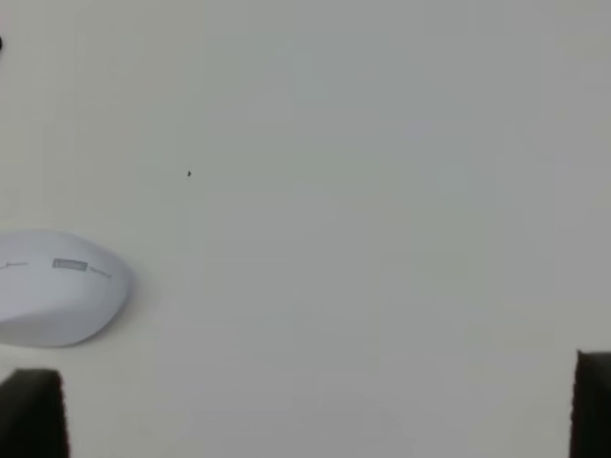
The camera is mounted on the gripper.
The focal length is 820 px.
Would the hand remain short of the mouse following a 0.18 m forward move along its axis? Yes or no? Yes.
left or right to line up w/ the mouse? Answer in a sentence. The mouse lies to the gripper's left.
